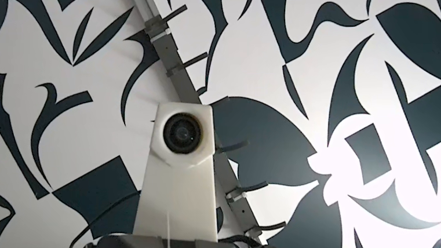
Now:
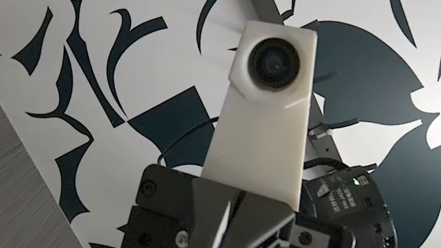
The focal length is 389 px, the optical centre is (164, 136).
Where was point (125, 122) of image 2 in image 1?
[50, 193]
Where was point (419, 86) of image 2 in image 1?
[313, 151]
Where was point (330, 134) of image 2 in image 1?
[245, 197]
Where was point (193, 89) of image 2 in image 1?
[118, 158]
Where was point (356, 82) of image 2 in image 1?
[263, 149]
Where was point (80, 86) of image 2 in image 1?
[2, 158]
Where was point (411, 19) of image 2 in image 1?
[302, 96]
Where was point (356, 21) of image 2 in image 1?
[260, 97]
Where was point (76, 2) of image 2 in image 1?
[0, 75]
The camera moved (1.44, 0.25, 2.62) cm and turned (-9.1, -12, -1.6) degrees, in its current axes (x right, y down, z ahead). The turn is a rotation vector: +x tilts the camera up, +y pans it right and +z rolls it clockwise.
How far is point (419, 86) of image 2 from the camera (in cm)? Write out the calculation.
Match in image 1: (313, 151)
Lens distortion: small
Corrected for the turn = (313, 151) rotated by (9.1, 12, 1.6) degrees = (418, 93)
Parallax in y = 93 - 86 = 7 px, too small to triangulate
Depth by eye ~ 60.3 cm
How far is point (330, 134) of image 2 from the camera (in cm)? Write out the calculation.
Match in image 1: (245, 197)
Lens distortion: small
Corrected for the turn = (245, 197) rotated by (9.1, 12, 1.6) degrees = (333, 140)
Parallax in y = 140 - 134 = 6 px, too small to triangulate
Depth by eye ~ 62.8 cm
